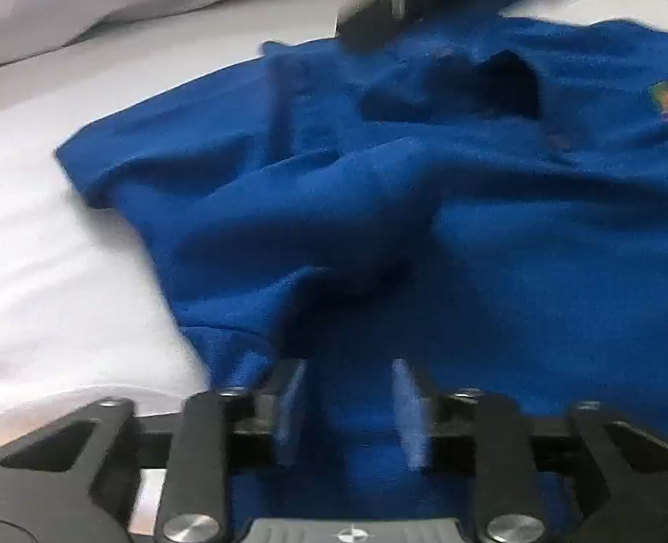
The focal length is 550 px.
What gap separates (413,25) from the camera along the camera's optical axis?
0.143 metres

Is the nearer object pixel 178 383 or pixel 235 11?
pixel 178 383

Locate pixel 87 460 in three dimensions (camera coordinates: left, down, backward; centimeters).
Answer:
(3.9, 3.0, -7.6)

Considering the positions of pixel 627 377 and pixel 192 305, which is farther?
pixel 192 305

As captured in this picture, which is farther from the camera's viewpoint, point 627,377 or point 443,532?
point 627,377

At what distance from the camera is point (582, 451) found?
3.14 inches

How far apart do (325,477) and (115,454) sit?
0.074 metres

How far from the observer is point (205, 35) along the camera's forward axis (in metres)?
0.408

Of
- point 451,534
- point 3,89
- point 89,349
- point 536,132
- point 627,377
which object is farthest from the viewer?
point 3,89

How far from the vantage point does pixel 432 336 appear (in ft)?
0.583

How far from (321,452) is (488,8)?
0.133 meters

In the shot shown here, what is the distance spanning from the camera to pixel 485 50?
0.281m

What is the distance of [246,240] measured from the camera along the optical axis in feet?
0.594

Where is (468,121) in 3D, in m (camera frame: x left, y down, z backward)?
(-0.070, -0.077, -0.270)

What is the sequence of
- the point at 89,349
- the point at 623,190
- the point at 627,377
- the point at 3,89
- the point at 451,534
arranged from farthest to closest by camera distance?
the point at 3,89
the point at 623,190
the point at 89,349
the point at 627,377
the point at 451,534

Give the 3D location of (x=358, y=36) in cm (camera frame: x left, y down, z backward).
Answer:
(-0.7, -7.4, -16.1)

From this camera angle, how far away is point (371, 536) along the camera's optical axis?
0.202ft

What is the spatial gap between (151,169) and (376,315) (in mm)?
114

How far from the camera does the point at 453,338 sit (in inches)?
6.96

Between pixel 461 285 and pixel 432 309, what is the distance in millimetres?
15

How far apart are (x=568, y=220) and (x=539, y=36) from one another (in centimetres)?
17.6

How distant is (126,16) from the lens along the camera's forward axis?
1.420 feet

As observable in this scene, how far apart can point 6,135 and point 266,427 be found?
32.8 centimetres
